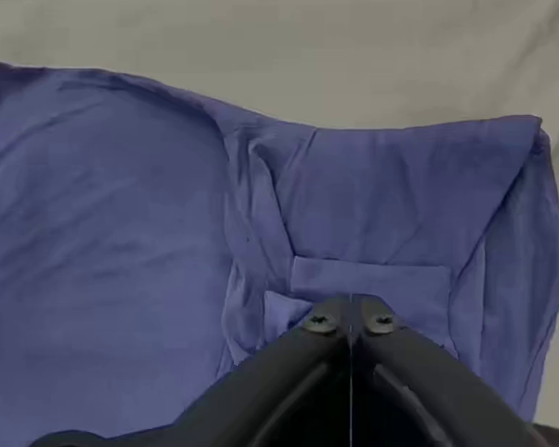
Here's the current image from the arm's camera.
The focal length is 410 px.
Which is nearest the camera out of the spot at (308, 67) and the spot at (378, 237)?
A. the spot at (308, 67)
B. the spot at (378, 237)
B
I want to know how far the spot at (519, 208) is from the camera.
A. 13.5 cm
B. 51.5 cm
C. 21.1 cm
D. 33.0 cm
C
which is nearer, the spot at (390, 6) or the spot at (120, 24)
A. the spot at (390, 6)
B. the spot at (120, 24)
A
